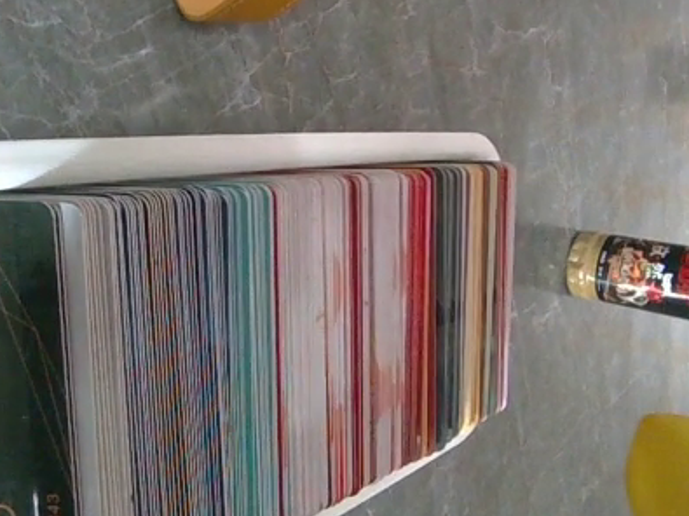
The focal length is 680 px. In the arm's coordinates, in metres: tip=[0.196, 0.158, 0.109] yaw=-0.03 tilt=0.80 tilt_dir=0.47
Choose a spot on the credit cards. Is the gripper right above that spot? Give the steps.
Credit cards: pixel (295, 335)
Spot straight below the gripper: (120, 360)
Gap right in the picture ≈ 0.045 m
Gap up in the picture ≈ -0.005 m (measured parallel to the ground, though from here the point appears above the landing spot)
Picture right, in the arm's axes = (cos(yaw), sin(yaw)) = (cos(-0.03), sin(-0.03)) = (1.000, -0.030)
Picture up, in the arm's axes = (-sin(yaw), cos(yaw)) = (0.030, 1.000)
Move = gap right × picture right + gap up × picture up = 0.045 × (1.000, -0.030) + (-0.005) × (0.030, 1.000) = (0.045, -0.006) m
Target = tip + move = (0.196, 0.158) + (0.045, -0.006) = (0.241, 0.152) m
Distance to move = √(0.045² + (-0.006)²) = 0.045 m
Lined up (within 0.02 m)? 0.045 ≥ 0.02, so no
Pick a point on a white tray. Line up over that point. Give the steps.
White tray: pixel (68, 152)
Spot straight below the gripper: (120, 360)
Gap right in the picture ≈ -0.004 m
Gap up in the picture ≈ 0.039 m
Picture right, in the arm's axes = (cos(yaw), sin(yaw)) = (cos(-0.03), sin(-0.03)) = (1.000, -0.030)
Picture up, in the arm's axes = (-sin(yaw), cos(yaw)) = (0.030, 1.000)
Move = gap right × picture right + gap up × picture up = -0.004 × (1.000, -0.030) + 0.039 × (0.030, 1.000) = (-0.003, 0.039) m
Target = tip + move = (0.196, 0.158) + (-0.003, 0.039) = (0.193, 0.197) m
Distance to move = √((-0.003)² + 0.039²) = 0.039 m
Lined up already (within 0.02 m)? 0.039 ≥ 0.02, so no
